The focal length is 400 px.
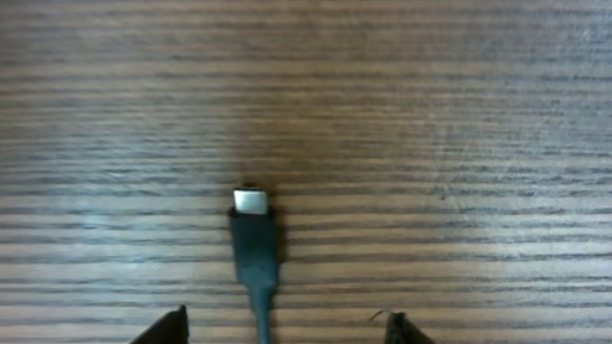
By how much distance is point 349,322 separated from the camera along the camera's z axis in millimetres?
126

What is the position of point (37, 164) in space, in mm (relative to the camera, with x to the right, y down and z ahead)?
(-69, -2, 100)

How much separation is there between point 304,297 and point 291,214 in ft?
0.098

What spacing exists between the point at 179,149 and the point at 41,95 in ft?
0.112

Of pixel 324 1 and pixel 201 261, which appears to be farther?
pixel 201 261

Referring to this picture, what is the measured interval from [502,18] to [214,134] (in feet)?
0.224

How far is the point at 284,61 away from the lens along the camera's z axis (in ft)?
0.296

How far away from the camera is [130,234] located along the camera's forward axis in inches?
4.33

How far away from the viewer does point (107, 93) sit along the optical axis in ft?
0.304

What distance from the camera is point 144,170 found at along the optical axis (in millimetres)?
101

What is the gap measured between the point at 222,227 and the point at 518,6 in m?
0.086

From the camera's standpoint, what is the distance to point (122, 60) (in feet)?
0.293

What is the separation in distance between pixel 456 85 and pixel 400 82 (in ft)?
0.042

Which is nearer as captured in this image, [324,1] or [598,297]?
[324,1]

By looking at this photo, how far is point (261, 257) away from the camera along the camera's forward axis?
0.358ft

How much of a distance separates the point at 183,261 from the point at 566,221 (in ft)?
0.348

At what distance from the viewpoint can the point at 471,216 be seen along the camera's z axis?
109 millimetres

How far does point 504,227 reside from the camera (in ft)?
0.362

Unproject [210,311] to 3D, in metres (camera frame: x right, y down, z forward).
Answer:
(-0.030, 0.044, 0.123)

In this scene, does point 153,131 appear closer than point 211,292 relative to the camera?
Yes

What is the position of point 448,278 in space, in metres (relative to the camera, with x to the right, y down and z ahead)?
(0.041, 0.031, 0.118)
